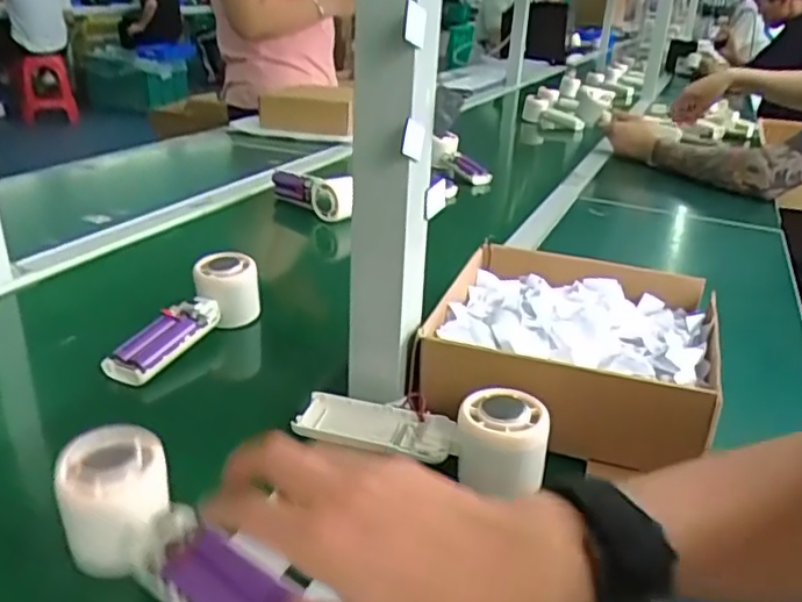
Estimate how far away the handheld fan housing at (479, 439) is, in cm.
45.4
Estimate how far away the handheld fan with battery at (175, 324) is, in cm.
60.3
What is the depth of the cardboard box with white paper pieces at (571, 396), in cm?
55.0
